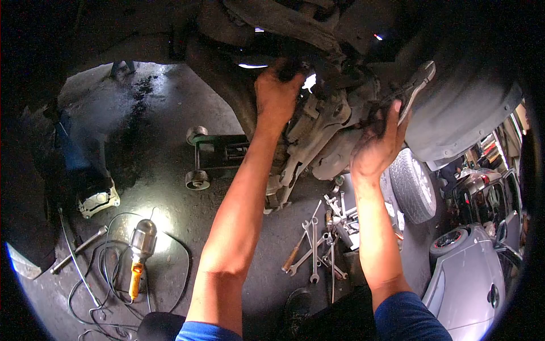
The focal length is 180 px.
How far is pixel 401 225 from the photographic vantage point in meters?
1.067

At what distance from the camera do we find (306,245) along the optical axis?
710mm

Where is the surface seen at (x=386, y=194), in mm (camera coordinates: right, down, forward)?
(974, 170, 1181)

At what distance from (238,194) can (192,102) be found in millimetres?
784

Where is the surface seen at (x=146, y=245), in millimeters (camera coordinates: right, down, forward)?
(-381, 226, 425)

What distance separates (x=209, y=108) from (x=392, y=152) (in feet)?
2.909

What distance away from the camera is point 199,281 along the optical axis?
0.217 m

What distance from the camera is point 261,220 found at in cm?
28.3

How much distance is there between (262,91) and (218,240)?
24.0 centimetres

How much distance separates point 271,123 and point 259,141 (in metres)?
0.034

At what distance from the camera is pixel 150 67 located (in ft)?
2.701

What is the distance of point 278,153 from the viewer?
0.374 m

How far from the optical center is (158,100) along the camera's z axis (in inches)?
29.14

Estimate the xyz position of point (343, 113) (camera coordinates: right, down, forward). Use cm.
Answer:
(10.1, -7.9, 20.6)

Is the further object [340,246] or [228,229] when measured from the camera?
[340,246]

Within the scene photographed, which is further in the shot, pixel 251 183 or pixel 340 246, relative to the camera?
pixel 340 246

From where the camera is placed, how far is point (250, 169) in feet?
0.876

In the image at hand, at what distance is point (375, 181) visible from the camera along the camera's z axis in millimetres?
224

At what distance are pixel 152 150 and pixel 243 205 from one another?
604 mm

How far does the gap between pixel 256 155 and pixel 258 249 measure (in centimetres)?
49.6
